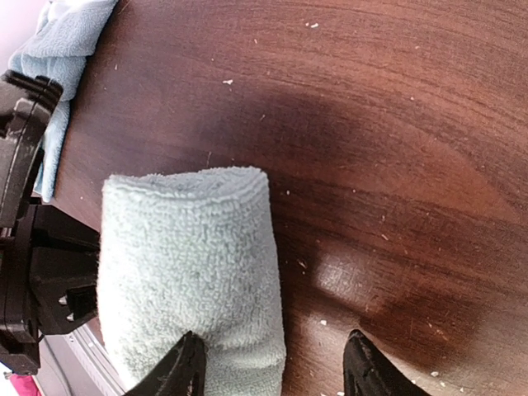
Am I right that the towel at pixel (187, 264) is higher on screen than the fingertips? Yes.
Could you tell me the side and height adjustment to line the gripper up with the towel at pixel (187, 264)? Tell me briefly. Correction is 26 mm to the left and 36 mm up.
